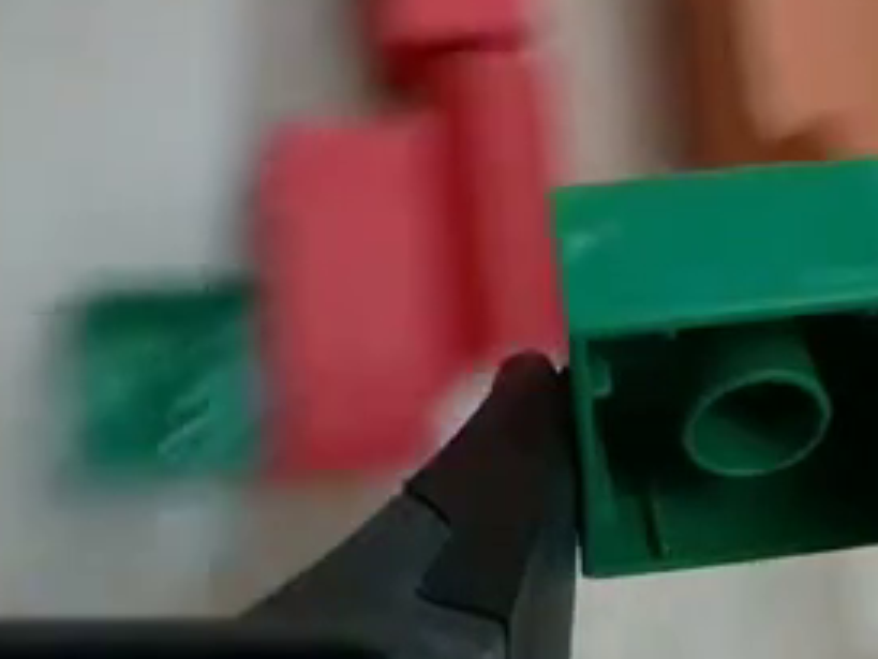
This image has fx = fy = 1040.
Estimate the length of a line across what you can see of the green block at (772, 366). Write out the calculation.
True span ≈ 3.4 cm
Edges: (756, 169), (788, 553)
Apparent span = √((788 − 756)² + (553 − 169)²) = 385 px
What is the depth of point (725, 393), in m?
0.09
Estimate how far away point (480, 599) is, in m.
0.06
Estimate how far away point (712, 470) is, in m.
0.09
